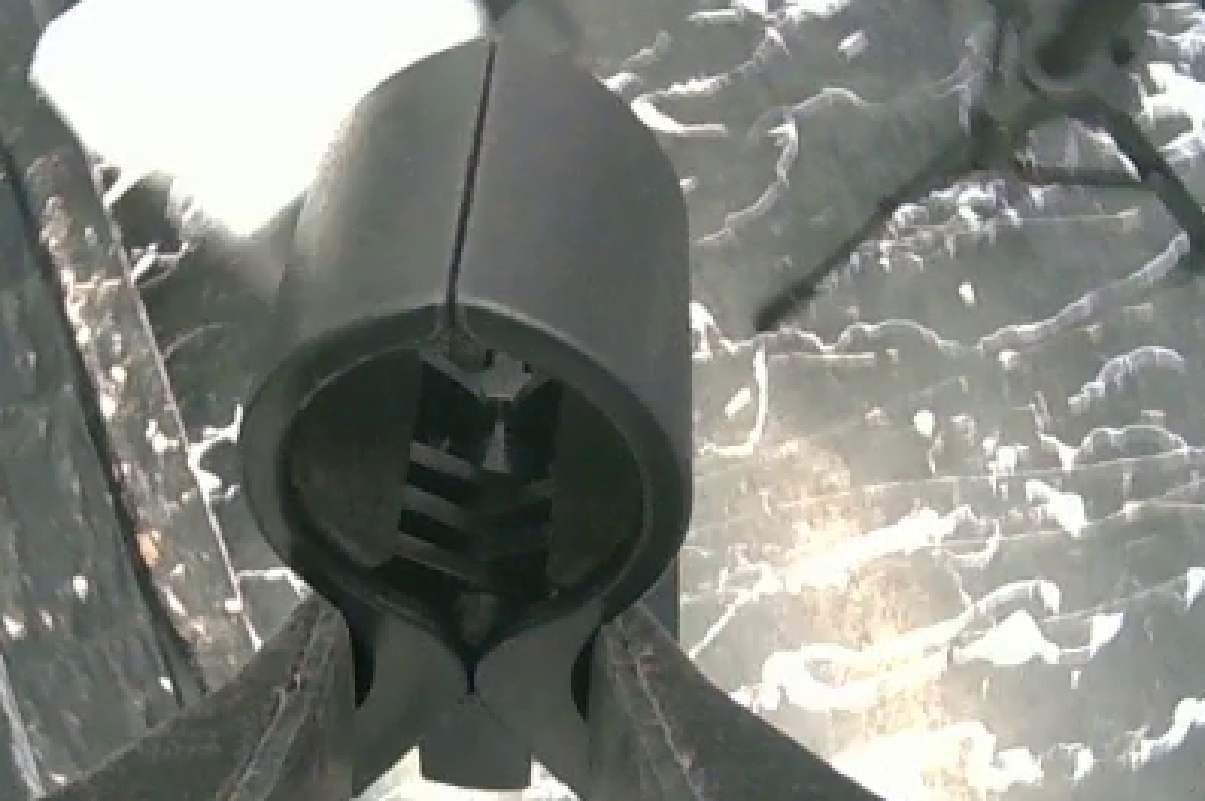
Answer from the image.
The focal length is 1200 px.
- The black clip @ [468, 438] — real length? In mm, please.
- 92 millimetres.
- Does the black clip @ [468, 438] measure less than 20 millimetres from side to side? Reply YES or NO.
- NO.
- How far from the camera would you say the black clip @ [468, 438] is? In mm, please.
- 138 millimetres.
